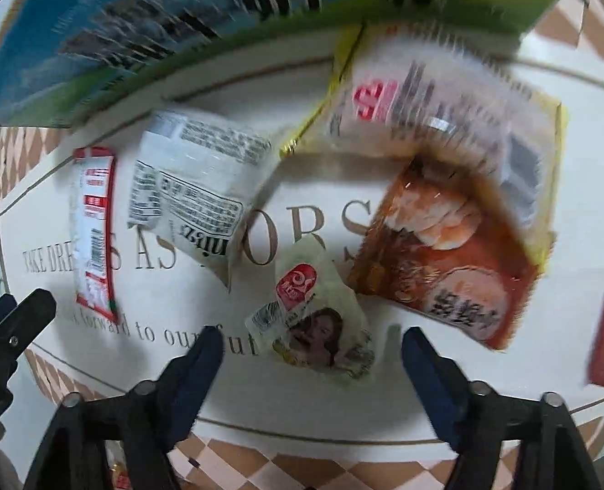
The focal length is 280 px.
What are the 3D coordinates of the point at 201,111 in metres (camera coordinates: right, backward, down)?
(-0.052, -0.127, -0.069)

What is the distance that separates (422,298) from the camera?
115 mm

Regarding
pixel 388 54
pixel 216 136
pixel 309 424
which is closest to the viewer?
pixel 388 54

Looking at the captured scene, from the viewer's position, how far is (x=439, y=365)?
0.257 feet

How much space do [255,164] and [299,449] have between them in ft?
0.612

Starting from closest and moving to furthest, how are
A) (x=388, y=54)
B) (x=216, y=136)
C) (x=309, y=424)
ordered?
(x=388, y=54) < (x=216, y=136) < (x=309, y=424)

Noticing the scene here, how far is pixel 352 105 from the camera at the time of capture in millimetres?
88

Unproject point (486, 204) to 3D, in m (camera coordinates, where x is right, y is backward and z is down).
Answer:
(0.075, -0.096, -0.017)

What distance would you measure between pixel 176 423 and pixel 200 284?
0.101 meters

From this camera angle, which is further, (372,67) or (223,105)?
(223,105)

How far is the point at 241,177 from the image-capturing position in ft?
0.415

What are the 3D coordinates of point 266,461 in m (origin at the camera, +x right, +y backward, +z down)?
(-0.030, -0.171, 0.169)

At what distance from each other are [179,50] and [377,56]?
4.14 inches

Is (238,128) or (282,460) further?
(282,460)

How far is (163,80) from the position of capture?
0.466 feet

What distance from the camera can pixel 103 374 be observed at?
0.694 ft

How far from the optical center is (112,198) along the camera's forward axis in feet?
0.551

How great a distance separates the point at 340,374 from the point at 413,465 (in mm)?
107

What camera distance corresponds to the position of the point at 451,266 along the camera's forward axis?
10.9cm

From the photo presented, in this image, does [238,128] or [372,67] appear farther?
[238,128]

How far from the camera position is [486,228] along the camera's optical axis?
0.329ft

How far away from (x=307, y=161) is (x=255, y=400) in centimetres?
14.8

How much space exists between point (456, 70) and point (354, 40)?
54 millimetres
